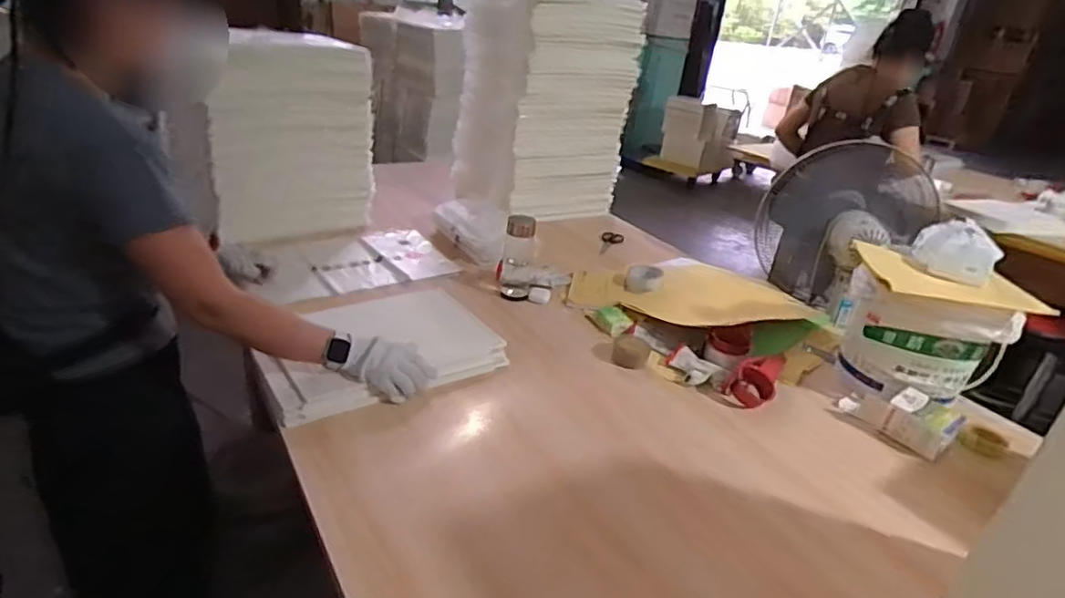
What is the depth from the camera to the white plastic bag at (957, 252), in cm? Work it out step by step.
Opposite edges: (910, 253), (1003, 253)
Physical size across the view ≈ 17.0 cm
Apparent size = 1003 - 910 = 93 px
Focal length ≈ 590 px
Depth = focal length * physical size / apparent size = 590 * 17.0 / 93 = 107.8 cm
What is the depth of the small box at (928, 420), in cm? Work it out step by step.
Opposite edges: (889, 400), (956, 437)
Physical size across the view ≈ 13.3 cm
Apparent size = sqrt((956 - 889)^2 + (437 - 400)^2) = 77 px
Depth = focal length * physical size / apparent size = 590 * 13.3 / 77 = 101.9 cm
